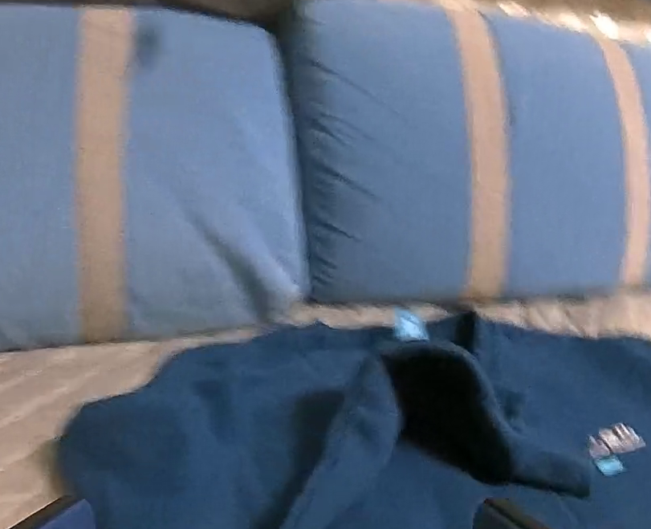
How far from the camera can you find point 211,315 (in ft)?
1.661

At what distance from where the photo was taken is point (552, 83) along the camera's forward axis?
1.888ft

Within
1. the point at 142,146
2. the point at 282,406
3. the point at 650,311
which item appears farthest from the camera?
the point at 650,311

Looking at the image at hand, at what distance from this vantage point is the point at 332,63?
0.526 meters

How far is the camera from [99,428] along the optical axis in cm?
33.0

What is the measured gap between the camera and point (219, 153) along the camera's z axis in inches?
19.46

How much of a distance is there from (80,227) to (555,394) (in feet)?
1.303

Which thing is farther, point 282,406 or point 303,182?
point 303,182

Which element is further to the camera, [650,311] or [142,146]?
[650,311]

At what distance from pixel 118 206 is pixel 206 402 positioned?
189 mm

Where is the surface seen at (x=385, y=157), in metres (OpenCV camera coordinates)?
(0.055, -0.098, 0.537)

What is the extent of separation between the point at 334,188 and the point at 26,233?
265 mm

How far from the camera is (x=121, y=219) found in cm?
46.2

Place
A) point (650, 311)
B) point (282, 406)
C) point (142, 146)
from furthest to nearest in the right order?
point (650, 311) → point (142, 146) → point (282, 406)

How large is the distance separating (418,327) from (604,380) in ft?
0.548

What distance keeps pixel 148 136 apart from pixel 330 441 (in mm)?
292

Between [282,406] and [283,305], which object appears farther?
[283,305]

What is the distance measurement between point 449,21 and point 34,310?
0.471 m

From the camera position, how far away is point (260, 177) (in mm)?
512

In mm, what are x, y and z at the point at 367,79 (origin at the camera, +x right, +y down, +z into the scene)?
(39, -170, 531)

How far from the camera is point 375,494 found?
31.5 cm

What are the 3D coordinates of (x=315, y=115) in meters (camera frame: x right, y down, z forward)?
(-0.007, -0.134, 0.529)

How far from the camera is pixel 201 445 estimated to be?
336 millimetres
